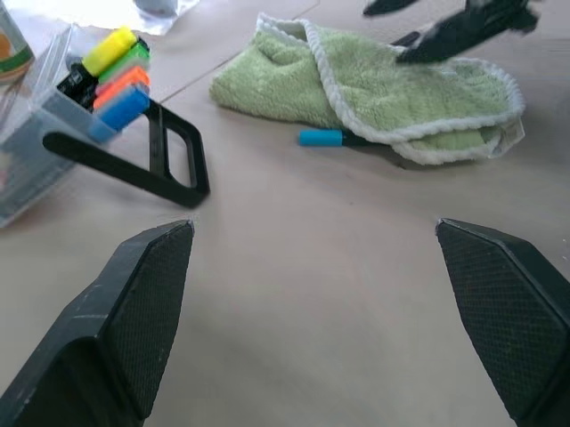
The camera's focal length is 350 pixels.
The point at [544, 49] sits 34 cm from the camera.
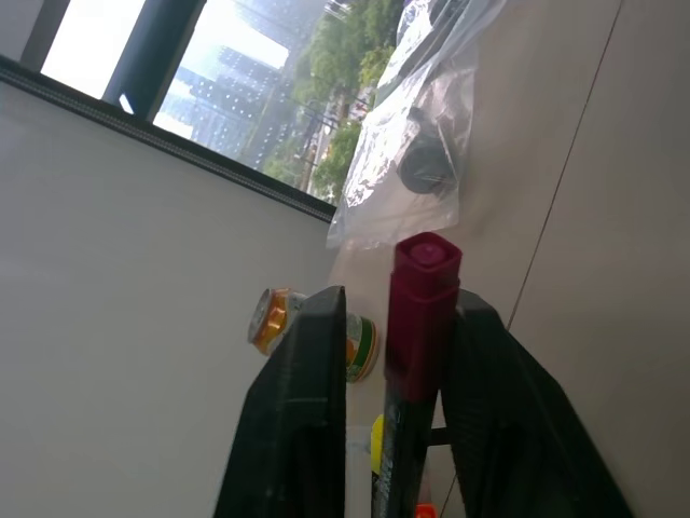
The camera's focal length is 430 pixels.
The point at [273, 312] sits 36 cm from the camera.
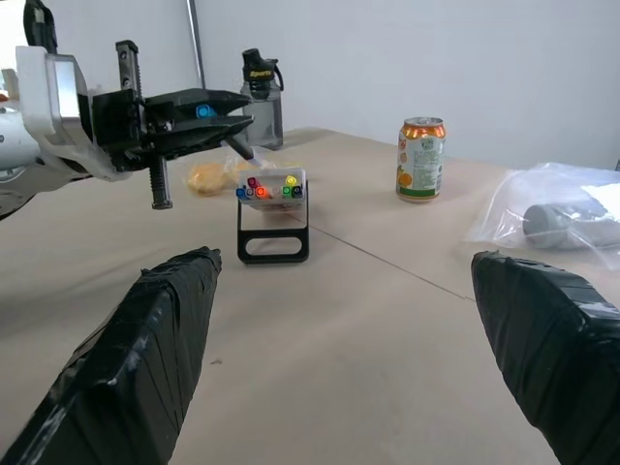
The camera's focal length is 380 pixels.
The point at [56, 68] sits 20 cm from the camera.
